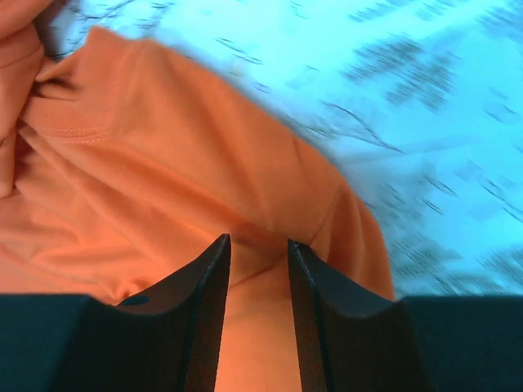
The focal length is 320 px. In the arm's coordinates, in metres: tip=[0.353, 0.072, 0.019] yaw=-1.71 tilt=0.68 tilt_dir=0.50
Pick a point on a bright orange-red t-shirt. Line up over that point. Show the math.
Bright orange-red t-shirt: at (136, 158)
Spot straight below the gripper: (264, 235)
Offset right in the image ≈ -0.075 m
Offset up in the image ≈ 0.031 m
Image right, in the arm's axes = (cos(yaw), sin(yaw)) = (cos(-1.71), sin(-1.71)) = (-0.139, -0.990)
Image up, in the arm's axes = (-sin(yaw), cos(yaw)) = (0.990, -0.139)
Move = offset right * image right + offset up * image up = -0.075 * (-0.139, -0.990) + 0.031 * (0.990, -0.139) = (0.041, 0.070) m
New position = tip + move = (0.353, 0.072) + (0.041, 0.070) = (0.394, 0.142) m
Distance to move = sqrt(0.041^2 + 0.070^2) = 0.081 m
Lined up to begin with (within 0.02 m)? 0.081 >= 0.02, so no
